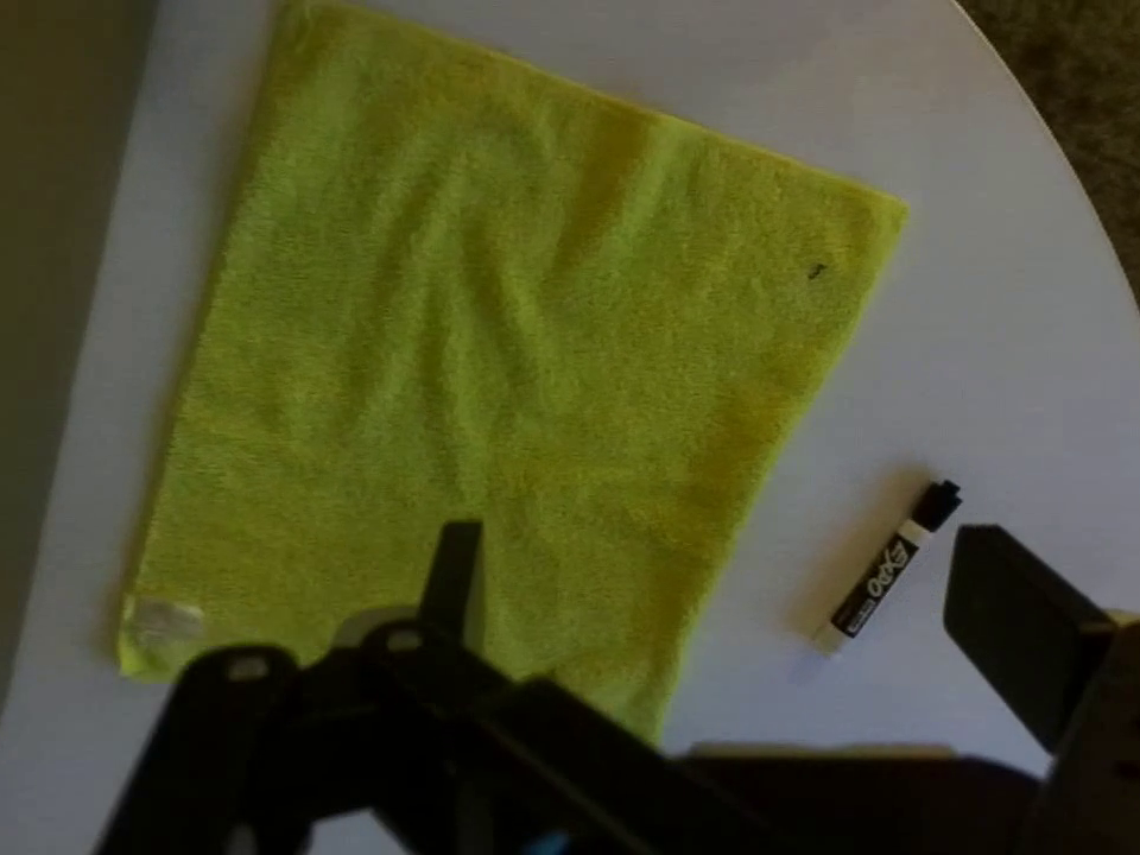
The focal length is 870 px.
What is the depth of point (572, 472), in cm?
45.9
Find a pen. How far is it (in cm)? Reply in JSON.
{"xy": [876, 582], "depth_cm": 49.3}
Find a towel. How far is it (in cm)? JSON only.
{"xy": [526, 346], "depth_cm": 43.5}
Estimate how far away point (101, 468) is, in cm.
44.6
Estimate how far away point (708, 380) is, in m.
0.45
